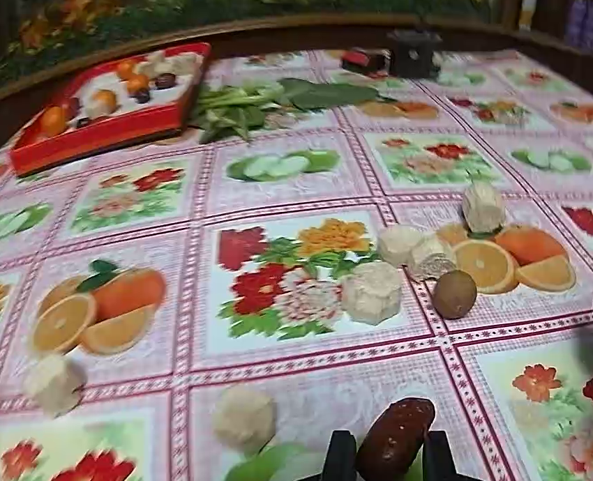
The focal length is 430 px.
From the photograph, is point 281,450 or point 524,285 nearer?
point 281,450

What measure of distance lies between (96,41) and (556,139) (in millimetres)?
1246

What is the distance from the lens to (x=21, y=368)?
0.19 meters

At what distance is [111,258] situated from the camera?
0.835 feet

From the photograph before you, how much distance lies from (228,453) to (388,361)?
0.255 ft

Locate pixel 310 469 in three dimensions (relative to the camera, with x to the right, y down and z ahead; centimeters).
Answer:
(0.2, 8.2, 14.0)

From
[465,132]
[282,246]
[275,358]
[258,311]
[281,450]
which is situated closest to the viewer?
[281,450]

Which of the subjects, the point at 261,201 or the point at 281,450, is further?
the point at 261,201

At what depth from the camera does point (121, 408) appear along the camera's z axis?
167 mm

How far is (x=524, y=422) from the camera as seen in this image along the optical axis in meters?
0.14

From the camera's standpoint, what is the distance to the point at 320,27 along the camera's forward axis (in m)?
1.16

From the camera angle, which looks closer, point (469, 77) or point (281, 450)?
point (281, 450)

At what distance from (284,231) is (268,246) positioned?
0.63 inches

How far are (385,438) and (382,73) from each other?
53.2cm

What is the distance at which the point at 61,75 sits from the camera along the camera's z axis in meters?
1.08

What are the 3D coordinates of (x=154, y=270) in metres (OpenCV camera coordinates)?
(-0.082, 0.014, 0.240)

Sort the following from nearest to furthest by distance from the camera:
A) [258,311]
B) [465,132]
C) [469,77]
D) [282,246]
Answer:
[258,311], [282,246], [465,132], [469,77]

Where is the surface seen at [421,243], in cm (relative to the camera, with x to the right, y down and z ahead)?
(6.2, 0.1, 21.0)

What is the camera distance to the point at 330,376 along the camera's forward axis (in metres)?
0.17

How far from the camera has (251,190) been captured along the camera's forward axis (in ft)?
0.97

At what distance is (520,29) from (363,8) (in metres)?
0.58

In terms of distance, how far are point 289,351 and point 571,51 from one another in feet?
4.85

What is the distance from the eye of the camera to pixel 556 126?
1.312ft
